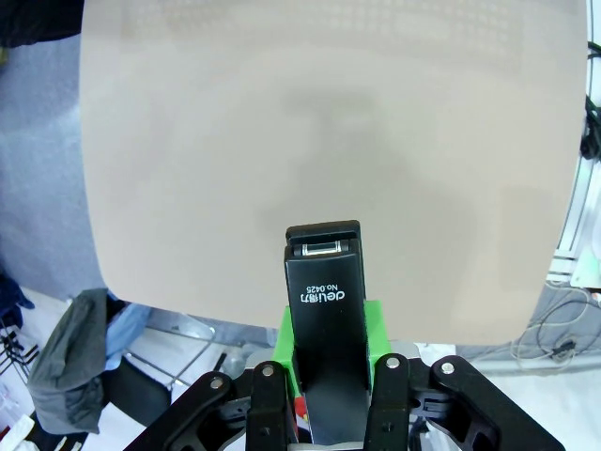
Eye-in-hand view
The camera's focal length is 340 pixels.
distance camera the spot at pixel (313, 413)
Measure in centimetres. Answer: 12.9 centimetres.
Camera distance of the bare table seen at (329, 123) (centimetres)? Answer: 32.1 centimetres.
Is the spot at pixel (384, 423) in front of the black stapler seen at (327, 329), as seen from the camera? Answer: Yes.
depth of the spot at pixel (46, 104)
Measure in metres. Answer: 1.305 metres.
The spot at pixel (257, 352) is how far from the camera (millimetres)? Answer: 1641 millimetres.
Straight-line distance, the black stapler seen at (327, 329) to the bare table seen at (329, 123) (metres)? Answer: 0.245 metres.
